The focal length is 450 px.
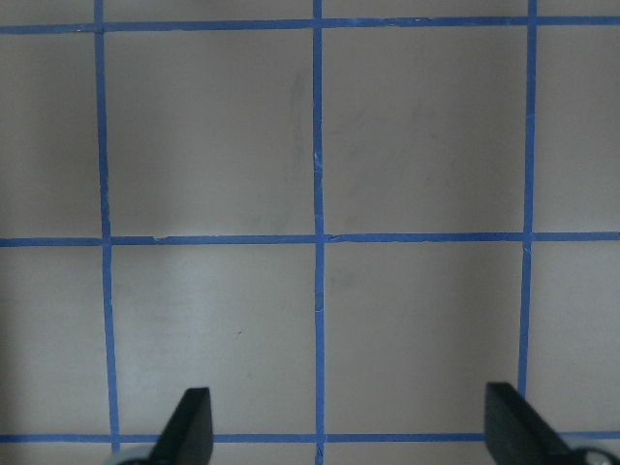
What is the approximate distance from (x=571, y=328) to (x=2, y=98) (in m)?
0.706

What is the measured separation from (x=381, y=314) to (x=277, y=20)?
35.2 centimetres

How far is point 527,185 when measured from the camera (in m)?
0.512

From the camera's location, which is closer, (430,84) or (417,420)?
(430,84)

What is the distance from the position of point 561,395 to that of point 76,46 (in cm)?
69.0

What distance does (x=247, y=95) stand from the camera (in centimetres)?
50.6

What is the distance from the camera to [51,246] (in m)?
0.522

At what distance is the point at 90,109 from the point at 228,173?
17.1cm

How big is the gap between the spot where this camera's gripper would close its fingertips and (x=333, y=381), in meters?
0.391

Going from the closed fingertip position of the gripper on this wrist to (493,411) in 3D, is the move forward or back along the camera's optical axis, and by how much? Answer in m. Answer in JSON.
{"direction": "back", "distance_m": 0.022}

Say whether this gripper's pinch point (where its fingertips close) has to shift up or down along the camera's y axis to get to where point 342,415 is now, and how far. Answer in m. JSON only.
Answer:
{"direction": "down", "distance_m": 0.160}

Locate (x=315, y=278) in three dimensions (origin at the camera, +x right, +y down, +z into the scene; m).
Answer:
(0.004, 0.053, 0.523)

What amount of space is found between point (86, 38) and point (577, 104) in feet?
1.822

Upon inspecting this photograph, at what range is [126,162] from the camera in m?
0.514

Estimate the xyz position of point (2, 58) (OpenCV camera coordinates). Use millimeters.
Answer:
(-349, -196, 504)

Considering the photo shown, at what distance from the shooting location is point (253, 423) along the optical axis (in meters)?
0.538

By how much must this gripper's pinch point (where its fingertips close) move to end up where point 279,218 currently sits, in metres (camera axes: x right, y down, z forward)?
(-0.049, -0.074, 0.358)

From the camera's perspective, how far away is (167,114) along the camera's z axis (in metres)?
0.509

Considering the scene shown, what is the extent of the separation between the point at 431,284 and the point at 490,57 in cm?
26.3

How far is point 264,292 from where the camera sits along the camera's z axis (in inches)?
20.67

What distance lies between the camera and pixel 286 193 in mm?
515

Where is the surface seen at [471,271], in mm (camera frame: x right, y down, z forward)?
(184, 45, 521)

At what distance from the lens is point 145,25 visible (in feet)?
1.642
